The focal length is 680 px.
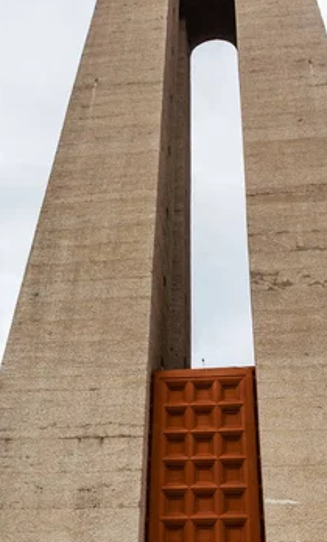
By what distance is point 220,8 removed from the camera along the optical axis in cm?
2318

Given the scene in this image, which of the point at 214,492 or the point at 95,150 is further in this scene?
the point at 95,150

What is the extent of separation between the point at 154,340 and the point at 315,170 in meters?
4.80

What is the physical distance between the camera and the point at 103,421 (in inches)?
458

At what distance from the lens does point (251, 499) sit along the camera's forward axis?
37.7 feet

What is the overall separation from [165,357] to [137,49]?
772cm

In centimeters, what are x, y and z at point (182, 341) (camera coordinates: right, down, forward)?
(51, 187, 1779)

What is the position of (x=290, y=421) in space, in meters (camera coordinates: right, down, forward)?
(2.10, 2.49, 11.12)

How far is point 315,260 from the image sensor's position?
12719 mm

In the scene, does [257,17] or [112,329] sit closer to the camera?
[112,329]

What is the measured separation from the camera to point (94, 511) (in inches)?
426

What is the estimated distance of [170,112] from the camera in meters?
18.2

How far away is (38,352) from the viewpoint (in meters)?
12.7

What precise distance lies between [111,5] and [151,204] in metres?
7.27

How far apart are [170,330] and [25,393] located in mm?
5867

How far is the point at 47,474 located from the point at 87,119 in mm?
8384

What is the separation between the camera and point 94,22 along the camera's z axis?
1817 cm

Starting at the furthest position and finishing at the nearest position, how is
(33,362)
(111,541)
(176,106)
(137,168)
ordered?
(176,106)
(137,168)
(33,362)
(111,541)

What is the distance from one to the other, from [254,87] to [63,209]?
17.2 ft

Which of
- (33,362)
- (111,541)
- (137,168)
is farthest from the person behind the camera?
(137,168)

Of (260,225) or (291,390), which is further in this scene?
(260,225)

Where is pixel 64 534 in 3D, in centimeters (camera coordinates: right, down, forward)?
(-156, 416, 1071)

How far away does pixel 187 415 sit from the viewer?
12437mm
